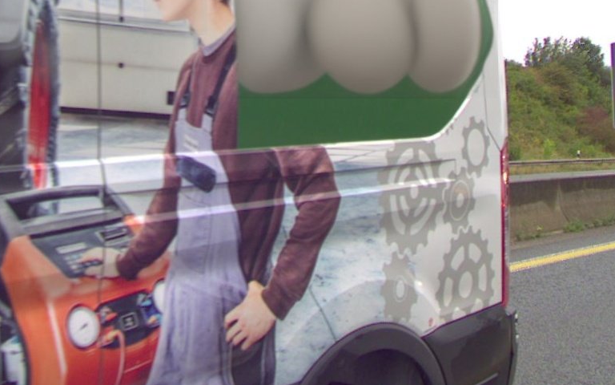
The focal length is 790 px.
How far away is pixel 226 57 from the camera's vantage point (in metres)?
1.76

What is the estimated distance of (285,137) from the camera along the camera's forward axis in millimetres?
2012

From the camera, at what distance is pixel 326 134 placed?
2.27 metres

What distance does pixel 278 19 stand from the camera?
1939 mm

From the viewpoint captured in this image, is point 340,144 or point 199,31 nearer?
point 199,31

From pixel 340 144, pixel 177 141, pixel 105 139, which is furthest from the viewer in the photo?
pixel 340 144

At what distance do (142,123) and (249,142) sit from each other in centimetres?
47

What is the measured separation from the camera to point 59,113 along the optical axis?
55.9 inches

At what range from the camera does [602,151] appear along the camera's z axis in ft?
215

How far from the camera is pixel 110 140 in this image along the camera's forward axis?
177cm

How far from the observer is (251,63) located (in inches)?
73.0

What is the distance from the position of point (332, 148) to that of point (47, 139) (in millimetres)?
854

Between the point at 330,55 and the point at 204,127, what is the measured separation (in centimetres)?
60

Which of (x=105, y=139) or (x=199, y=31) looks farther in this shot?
(x=199, y=31)

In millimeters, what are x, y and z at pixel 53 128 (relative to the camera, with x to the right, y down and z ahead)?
(-481, -115, 1451)

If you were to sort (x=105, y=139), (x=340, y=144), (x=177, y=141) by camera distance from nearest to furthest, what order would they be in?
(x=105, y=139), (x=177, y=141), (x=340, y=144)

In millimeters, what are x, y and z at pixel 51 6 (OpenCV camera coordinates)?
(-554, -388, 1641)

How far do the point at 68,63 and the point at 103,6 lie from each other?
136 millimetres

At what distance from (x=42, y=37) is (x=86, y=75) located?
14cm

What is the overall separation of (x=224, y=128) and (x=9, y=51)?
535 millimetres

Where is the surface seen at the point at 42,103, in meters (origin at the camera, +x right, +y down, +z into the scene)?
(-0.58, -0.18, 1.66)

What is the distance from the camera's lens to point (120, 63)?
1570 millimetres

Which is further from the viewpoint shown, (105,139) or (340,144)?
(340,144)
